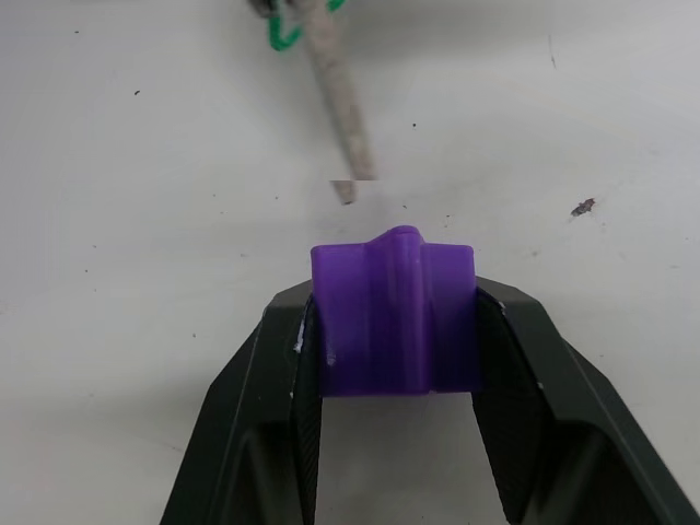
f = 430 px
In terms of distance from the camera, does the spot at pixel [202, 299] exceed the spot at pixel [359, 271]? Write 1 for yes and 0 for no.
1

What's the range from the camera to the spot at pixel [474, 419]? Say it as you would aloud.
nine centimetres

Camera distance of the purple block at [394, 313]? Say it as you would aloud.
eight centimetres

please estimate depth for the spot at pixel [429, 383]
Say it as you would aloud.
eight centimetres

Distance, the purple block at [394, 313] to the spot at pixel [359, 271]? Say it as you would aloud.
one centimetre

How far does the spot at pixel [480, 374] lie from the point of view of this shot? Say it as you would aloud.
eight centimetres

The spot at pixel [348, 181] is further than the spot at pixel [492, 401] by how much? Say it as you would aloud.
three centimetres

